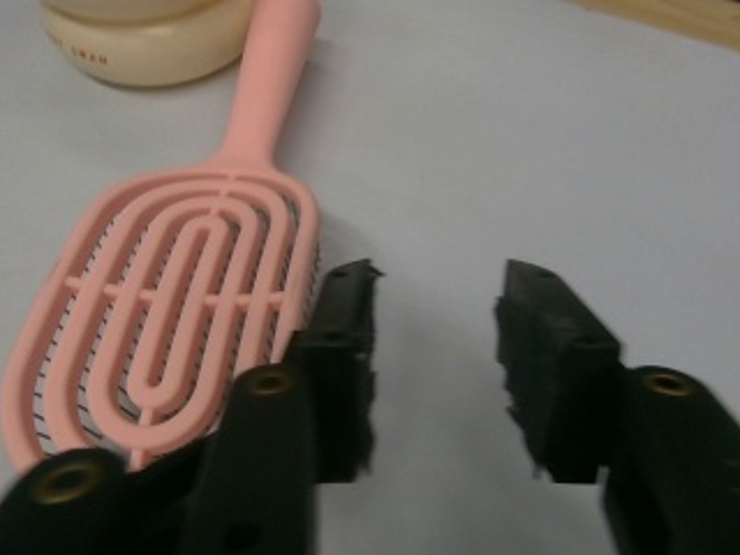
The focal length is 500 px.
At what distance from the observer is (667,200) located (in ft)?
0.667

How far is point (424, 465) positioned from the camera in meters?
0.149

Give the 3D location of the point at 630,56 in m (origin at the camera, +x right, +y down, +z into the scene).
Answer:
(0.137, -0.116, 0.257)

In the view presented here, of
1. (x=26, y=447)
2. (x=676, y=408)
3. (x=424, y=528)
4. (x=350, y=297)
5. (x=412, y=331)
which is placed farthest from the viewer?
(x=412, y=331)

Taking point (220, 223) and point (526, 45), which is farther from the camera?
point (526, 45)

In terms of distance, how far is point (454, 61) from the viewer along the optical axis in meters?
0.252

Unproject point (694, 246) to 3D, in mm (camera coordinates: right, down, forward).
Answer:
(127, -12, 191)

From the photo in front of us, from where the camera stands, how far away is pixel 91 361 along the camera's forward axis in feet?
0.447

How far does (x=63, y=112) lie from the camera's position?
23.0cm

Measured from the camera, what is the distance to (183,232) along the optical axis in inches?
6.16

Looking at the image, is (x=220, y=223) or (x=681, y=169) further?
(x=681, y=169)

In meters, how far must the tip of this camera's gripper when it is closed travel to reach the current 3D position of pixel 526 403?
0.033

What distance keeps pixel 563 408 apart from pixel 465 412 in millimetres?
86

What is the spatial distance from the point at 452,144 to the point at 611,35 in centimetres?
12.8

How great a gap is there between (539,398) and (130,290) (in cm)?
11.4

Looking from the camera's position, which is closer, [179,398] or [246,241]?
[179,398]

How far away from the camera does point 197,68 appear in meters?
0.231

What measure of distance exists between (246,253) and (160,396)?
46 mm

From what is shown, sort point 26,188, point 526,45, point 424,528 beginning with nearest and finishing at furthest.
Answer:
point 424,528, point 26,188, point 526,45

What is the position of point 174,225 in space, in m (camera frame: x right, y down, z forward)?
(-0.061, -0.016, 0.159)

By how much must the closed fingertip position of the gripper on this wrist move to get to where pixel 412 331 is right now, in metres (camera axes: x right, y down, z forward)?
(0.002, 0.012, 0.061)

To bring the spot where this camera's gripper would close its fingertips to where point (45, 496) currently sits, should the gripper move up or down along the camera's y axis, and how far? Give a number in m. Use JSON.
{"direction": "down", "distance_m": 0.017}

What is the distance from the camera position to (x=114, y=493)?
56 millimetres

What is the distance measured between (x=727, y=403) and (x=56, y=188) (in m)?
0.259

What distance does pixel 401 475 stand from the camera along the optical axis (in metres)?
0.148

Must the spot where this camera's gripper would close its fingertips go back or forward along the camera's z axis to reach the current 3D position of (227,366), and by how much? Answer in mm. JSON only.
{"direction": "forward", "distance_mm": 22}

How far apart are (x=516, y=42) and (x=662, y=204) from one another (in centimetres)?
11.9
